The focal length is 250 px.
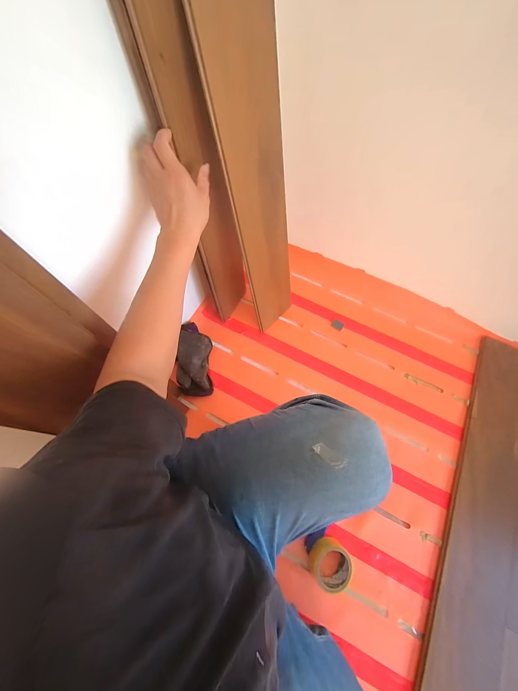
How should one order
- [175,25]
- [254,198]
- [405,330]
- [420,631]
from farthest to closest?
[405,330] → [420,631] → [254,198] → [175,25]

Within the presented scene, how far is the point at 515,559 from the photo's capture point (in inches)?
25.52

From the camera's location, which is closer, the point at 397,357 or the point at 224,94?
the point at 224,94

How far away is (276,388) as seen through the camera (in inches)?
32.01

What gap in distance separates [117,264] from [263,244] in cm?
33.3

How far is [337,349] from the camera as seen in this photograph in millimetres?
884

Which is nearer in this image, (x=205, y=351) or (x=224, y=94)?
(x=224, y=94)

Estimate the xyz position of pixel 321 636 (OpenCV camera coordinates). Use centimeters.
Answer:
(12.2, 56.4, 48.9)

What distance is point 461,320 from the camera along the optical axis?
35.57 inches

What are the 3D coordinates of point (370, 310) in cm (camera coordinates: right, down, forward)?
(42.2, -13.1, 95.5)

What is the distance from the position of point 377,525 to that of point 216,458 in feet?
1.986

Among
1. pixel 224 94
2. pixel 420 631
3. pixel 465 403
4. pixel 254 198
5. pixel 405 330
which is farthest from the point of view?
pixel 405 330

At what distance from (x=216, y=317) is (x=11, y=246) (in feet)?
2.070

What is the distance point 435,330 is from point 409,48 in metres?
0.779

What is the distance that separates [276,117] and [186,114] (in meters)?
0.173

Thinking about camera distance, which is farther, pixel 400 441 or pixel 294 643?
pixel 400 441

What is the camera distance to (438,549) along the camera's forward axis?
2.178ft

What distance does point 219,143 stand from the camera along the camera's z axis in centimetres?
43.1

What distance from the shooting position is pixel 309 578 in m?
0.637

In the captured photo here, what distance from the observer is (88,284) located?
1.532 ft

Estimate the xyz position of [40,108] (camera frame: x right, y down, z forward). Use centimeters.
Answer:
(-30.4, -32.8, 35.1)

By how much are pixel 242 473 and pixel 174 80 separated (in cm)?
56.1

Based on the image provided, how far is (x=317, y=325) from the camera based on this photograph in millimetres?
907
